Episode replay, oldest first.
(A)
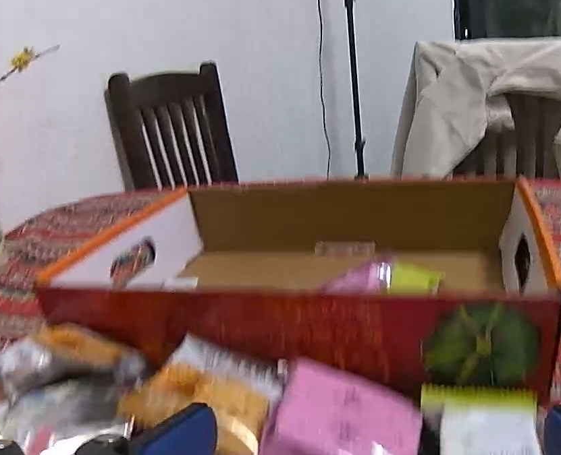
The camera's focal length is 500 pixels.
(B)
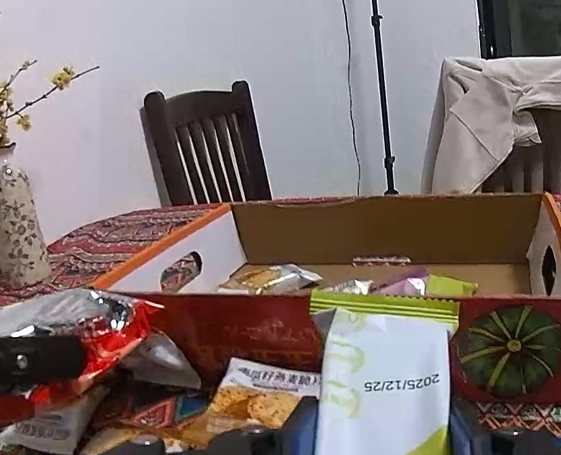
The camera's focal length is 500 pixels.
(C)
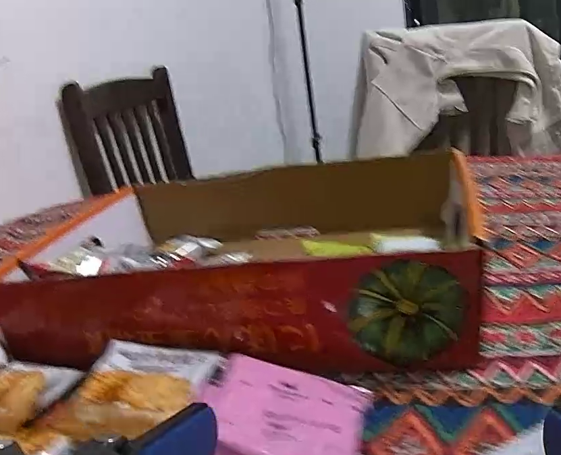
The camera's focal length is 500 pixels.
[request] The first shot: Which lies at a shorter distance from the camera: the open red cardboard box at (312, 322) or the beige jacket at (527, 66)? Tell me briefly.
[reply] The open red cardboard box is the nearer one.
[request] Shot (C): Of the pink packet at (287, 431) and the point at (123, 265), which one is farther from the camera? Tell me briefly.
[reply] The point at (123, 265), it's more distant.
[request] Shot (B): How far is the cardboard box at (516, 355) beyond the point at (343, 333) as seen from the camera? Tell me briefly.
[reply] Approximately 80 mm.
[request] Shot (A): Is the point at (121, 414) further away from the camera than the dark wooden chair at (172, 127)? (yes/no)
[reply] no
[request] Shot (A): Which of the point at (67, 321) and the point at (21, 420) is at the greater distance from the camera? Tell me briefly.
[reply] That would be the point at (67, 321).
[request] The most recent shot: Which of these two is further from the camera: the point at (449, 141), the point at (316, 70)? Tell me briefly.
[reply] It's the point at (316, 70).
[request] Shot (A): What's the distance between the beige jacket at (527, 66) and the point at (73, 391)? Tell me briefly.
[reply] My estimate is 1167 mm.
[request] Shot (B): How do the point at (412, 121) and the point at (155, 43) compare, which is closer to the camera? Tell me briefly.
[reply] I'd say the point at (155, 43).
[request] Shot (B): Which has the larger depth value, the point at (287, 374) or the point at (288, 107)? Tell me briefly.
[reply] The point at (288, 107) lies farther out.
